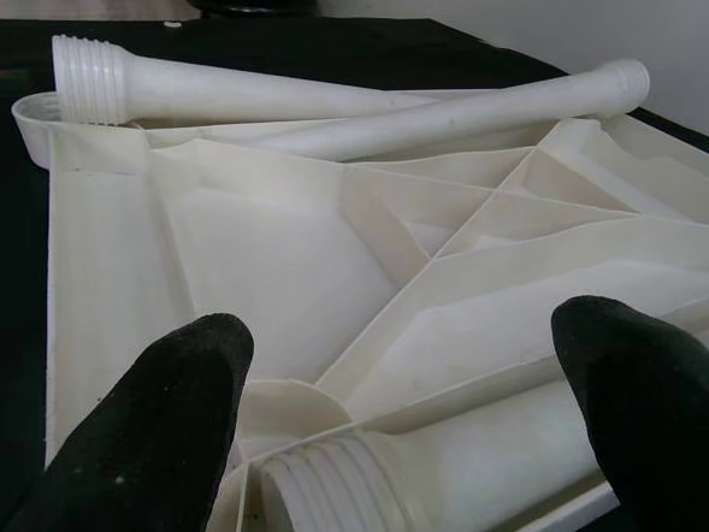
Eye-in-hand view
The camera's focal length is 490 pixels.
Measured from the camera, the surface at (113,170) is 30.9 centimeters away.
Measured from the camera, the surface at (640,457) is 7.1 centimeters away.
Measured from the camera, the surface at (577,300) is 9.7 centimeters away.
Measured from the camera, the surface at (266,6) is 94.8 centimeters away.
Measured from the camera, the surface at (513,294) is 29.1 centimeters away.
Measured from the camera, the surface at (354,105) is 39.5 centimeters away.
